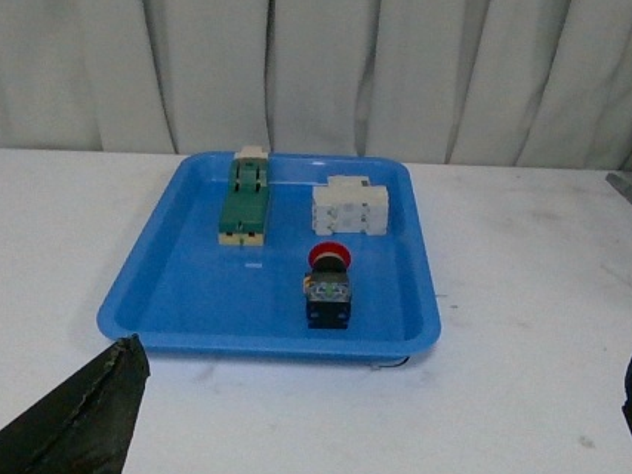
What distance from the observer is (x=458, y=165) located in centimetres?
76.6

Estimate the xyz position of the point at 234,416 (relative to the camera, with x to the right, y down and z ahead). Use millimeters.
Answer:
(-57, 126, 419)

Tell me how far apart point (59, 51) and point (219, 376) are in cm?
45.6

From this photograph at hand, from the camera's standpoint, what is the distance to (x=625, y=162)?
749 millimetres

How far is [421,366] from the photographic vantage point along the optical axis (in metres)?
0.468

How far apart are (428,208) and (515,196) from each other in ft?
0.397

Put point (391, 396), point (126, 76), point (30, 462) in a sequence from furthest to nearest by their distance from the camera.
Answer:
point (126, 76) > point (391, 396) > point (30, 462)

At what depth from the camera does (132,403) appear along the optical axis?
0.096 m

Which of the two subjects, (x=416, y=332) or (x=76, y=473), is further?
(x=416, y=332)

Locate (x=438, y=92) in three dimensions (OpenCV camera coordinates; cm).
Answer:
(14.6, -17.2, 69.6)

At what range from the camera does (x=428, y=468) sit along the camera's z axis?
0.391m

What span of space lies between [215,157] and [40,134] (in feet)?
0.781

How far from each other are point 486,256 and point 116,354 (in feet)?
1.805

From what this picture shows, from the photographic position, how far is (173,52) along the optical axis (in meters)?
0.672

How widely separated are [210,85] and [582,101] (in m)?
0.443

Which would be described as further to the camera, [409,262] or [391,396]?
[409,262]

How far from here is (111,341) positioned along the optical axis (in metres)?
0.445

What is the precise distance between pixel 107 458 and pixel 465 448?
1.186 ft

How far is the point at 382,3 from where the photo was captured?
0.630 m

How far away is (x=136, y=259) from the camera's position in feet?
1.680

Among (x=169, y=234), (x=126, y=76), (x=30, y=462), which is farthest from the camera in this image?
(x=126, y=76)

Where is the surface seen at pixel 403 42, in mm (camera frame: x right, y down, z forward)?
(98, -219, 655)

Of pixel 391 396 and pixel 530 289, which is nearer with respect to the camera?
pixel 391 396
